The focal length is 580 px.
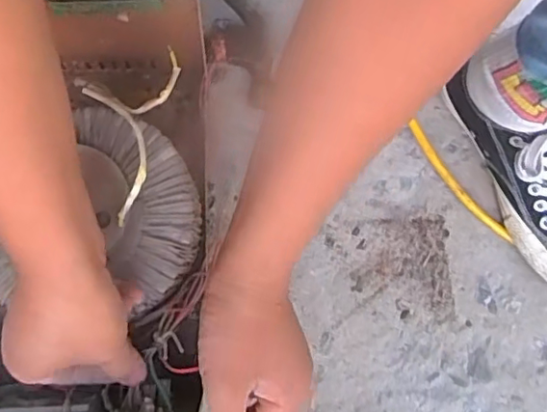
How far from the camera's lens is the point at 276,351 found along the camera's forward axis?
1.103 ft

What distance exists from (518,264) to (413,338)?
0.397ft

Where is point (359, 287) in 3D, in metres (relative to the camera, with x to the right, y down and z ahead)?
(0.078, 0.072, 0.544)

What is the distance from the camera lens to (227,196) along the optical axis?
1.799 ft

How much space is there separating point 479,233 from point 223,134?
25.8 cm

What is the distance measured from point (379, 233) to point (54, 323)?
0.322 m

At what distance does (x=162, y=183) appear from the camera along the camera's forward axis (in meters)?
0.432

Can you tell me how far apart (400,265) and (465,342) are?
8.6 cm

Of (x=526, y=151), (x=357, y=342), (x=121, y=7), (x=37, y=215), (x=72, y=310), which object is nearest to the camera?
(x=37, y=215)

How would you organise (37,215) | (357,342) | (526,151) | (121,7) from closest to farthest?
(37,215) < (121,7) < (526,151) < (357,342)

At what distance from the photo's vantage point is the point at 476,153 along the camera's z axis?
566 mm

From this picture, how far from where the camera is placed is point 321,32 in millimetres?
267

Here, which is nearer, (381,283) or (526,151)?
(526,151)

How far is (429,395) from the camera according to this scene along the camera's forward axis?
53.4 centimetres

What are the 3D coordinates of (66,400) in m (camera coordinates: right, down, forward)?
(-0.130, 0.121, 0.378)

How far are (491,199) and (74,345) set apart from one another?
397 mm

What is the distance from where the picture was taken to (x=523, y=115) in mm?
468

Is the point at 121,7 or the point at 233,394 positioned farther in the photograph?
the point at 121,7

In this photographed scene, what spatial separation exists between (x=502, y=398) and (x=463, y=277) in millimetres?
106

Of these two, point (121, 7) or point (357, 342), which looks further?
point (357, 342)

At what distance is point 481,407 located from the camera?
53.2cm

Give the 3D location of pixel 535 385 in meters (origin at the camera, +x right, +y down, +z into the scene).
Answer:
(0.229, 0.154, 0.536)

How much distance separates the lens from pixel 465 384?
53.6 centimetres
